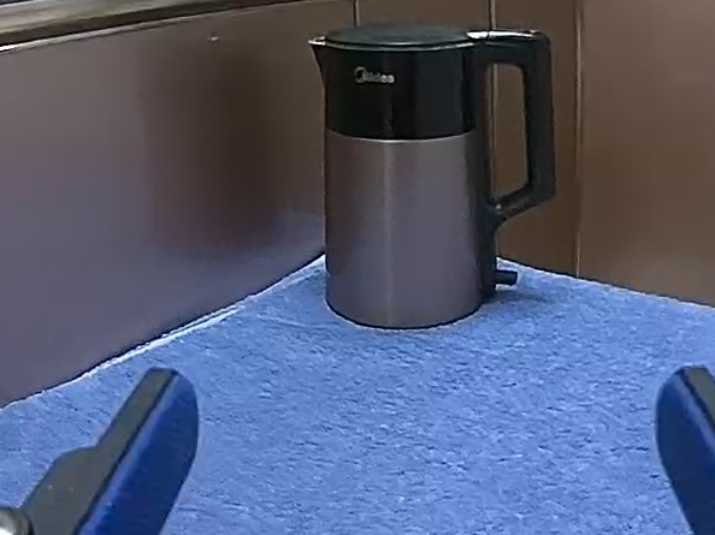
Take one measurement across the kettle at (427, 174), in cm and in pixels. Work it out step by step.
Actual span ≈ 19.4 cm
Endpoints: (325, 180), (554, 167)
Apparent span = sqrt((554 - 325)^2 + (180 - 167)^2) = 229 px
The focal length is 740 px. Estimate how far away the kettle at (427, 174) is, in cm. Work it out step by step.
Depth = focal length * actual span / apparent span = 740 * 19.4 / 229 = 62.7 cm
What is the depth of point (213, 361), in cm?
56.4
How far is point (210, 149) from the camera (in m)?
0.637
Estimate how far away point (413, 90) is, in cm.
57.6
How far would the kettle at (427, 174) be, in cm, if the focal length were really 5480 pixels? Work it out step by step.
Depth = focal length * actual span / apparent span = 5480 * 19.4 / 229 = 464.2 cm
